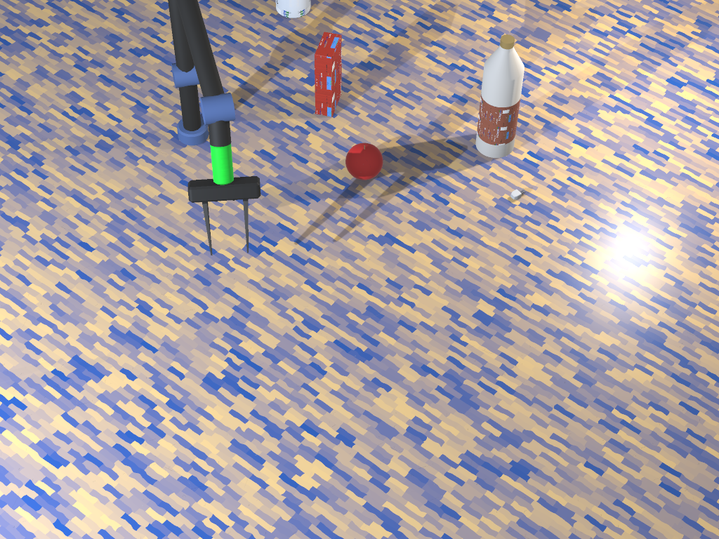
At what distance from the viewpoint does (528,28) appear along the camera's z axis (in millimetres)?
3426

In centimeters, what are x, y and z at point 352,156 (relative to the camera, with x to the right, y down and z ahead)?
(-1.6, -25.0, 302.7)

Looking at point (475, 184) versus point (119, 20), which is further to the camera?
point (119, 20)

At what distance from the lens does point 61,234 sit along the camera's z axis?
2955mm

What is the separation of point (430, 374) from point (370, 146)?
1.921ft

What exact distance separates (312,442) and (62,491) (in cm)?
47.3

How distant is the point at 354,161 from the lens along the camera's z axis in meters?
3.02

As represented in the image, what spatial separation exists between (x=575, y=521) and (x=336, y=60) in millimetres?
1206

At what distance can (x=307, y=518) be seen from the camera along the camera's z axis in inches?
98.73

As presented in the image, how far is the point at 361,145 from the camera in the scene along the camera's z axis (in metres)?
3.04

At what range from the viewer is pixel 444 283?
2878mm

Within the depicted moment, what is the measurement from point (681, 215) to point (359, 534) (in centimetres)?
106.7

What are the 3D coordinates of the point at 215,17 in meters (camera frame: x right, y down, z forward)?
(-0.362, -0.633, 3.439)

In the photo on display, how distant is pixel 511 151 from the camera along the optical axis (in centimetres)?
313.5

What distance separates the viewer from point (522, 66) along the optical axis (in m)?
2.97

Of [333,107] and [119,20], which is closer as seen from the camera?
[333,107]

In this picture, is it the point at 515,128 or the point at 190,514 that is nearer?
the point at 190,514
